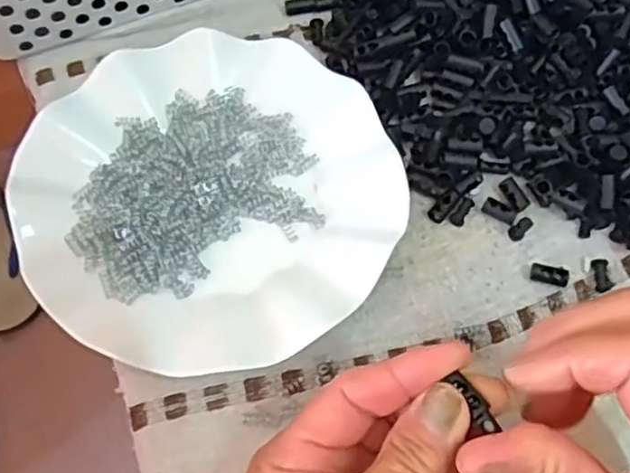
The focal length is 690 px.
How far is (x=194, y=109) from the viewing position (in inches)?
14.67

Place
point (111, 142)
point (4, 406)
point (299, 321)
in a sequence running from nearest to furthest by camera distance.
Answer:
1. point (299, 321)
2. point (111, 142)
3. point (4, 406)

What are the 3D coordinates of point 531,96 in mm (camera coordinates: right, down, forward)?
(120, -78, 375)

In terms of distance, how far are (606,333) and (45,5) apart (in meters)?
0.319

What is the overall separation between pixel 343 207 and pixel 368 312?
55 mm

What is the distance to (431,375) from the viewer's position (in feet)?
0.799

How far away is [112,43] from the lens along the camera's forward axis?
40.0 cm

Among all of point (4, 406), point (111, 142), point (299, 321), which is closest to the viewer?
point (299, 321)

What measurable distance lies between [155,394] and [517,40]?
0.859 feet

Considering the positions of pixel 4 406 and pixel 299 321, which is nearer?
pixel 299 321

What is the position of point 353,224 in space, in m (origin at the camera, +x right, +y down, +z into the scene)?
(0.019, -0.006, 0.342)

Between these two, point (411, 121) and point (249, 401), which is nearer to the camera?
point (249, 401)

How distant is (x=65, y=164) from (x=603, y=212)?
0.276m

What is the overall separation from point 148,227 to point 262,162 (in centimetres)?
6.9

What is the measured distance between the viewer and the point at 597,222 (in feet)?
1.158

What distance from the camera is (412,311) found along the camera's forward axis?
0.337 meters

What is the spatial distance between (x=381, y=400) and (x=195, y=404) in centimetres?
10.7

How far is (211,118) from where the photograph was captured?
1.222ft

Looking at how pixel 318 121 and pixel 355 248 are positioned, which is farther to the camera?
pixel 318 121

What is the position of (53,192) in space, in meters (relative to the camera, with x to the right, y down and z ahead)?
(-0.128, -0.022, 0.341)

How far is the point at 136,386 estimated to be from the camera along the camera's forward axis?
1.055 feet

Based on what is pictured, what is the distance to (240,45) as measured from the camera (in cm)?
38.1

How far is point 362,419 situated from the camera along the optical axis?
25.4cm
